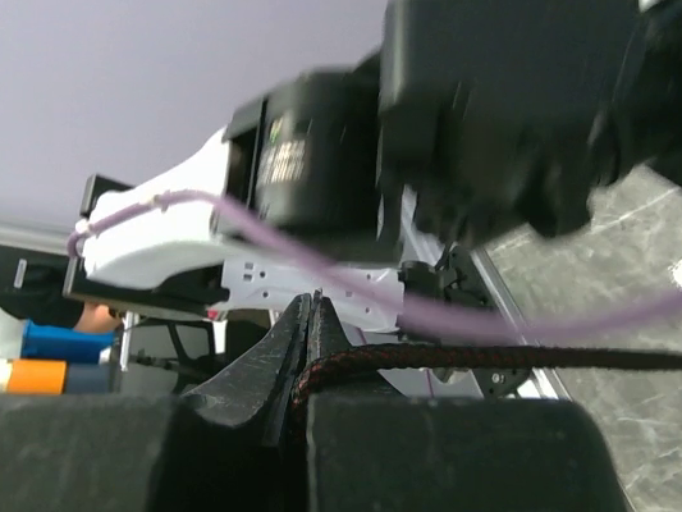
The spot at pixel (301, 122) sits deeper in the scene than the spot at pixel (449, 173), by 36 mm.
The picture puts the spot at pixel (440, 176) at a depth of 182 mm.
From the viewpoint of this photo, the spot at pixel (489, 73) is 130 mm away.
Of the spot at pixel (375, 223) and the spot at pixel (561, 4), the more remote from the camera is the spot at pixel (375, 223).
The straight-line distance between the spot at pixel (301, 122) and the spot at pixel (375, 223) is 54 mm.
From the lens, the spot at pixel (538, 378) is about 545 mm away.
